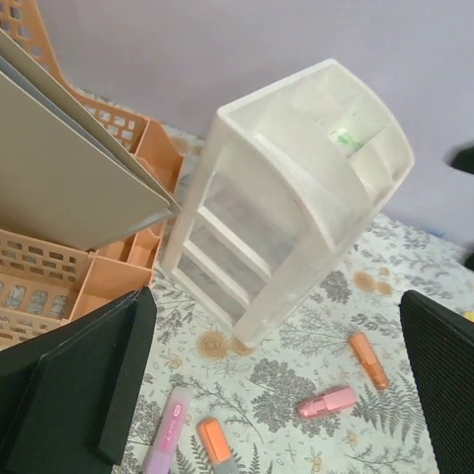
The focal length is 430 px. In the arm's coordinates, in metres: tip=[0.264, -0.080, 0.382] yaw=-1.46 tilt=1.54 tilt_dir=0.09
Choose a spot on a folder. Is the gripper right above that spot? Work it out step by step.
Folder: at (39, 170)
Going straight down, the gripper lands at: (132, 471)
Error right in the picture ~ -0.131 m
Error up in the picture ~ 0.161 m
Picture right, in the arm's axes = (cos(yaw), sin(yaw)) = (cos(-1.46), sin(-1.46)) = (0.111, -0.994)
Picture up, in the arm's axes = (-sin(yaw), cos(yaw)) = (0.994, 0.111)
Move = error right * picture right + error up * picture up = -0.131 * (0.111, -0.994) + 0.161 * (0.994, 0.111) = (0.145, 0.148) m
Target = tip + move = (0.264, -0.080) + (0.145, 0.148) = (0.409, 0.068) m
Distance to move = sqrt(0.145**2 + 0.148**2) = 0.207 m
Lined up (within 0.02 m)? 0.207 >= 0.02, so no
